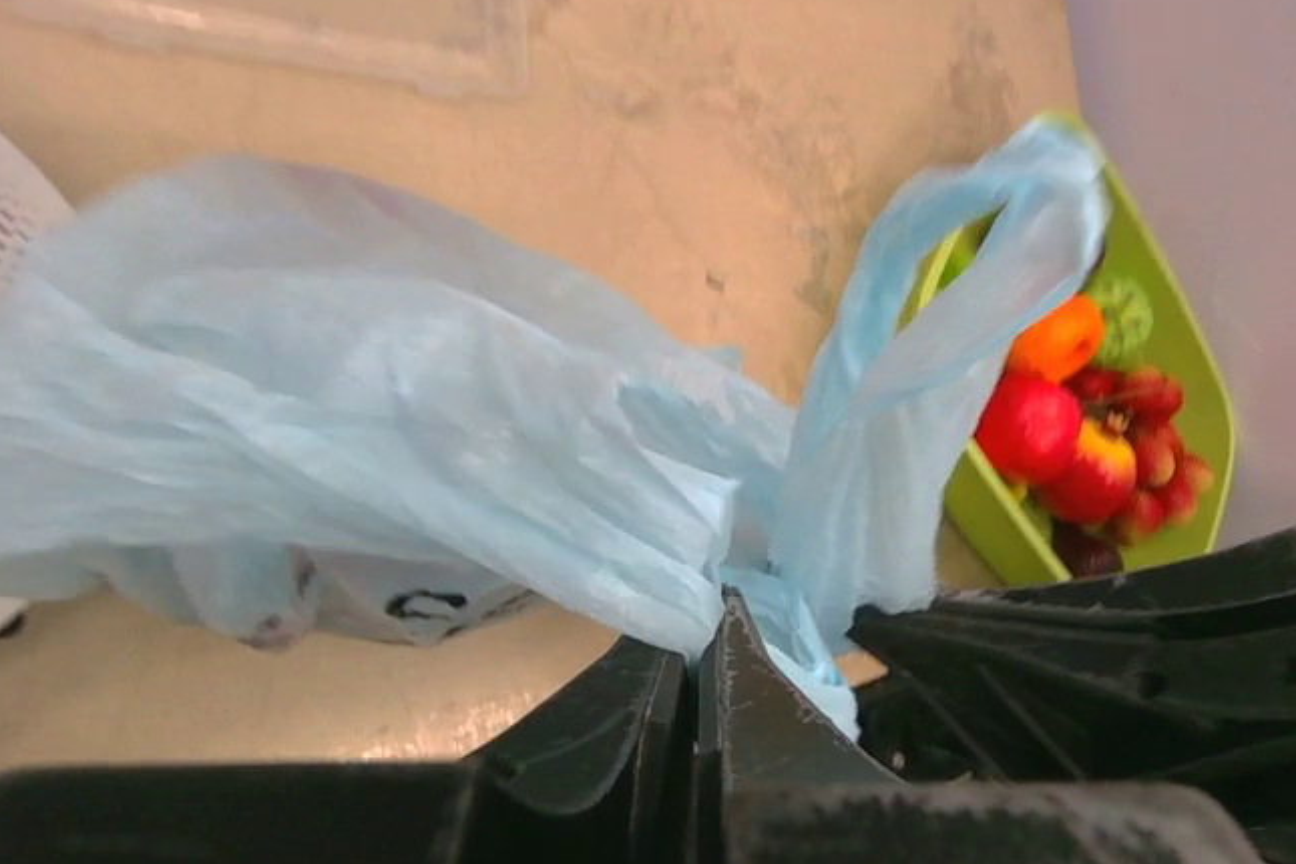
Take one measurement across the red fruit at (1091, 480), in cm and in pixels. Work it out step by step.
Actual span ≈ 7.2 cm
Edge pixels: (1063, 519), (1122, 438)
Span in pixels = √((1122 - 1063)² + (519 - 438)²) = 100 px
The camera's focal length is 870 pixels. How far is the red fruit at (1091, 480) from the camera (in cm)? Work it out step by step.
Distance from the camera = focal length · actual span / span in pixels = 870 · 7.2 / 100 = 62.6 cm
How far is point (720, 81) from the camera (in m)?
0.508
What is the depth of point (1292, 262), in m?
0.664
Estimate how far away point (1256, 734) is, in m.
0.200
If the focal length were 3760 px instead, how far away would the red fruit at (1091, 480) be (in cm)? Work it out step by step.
Distance from the camera = focal length · actual span / span in pixels = 3760 · 7.2 / 100 = 270.7 cm
